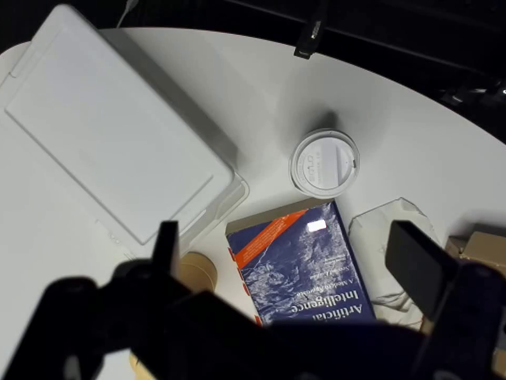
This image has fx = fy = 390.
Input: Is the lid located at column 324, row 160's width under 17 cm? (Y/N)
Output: Y
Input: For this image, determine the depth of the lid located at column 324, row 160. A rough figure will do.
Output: About 51 cm from the camera.
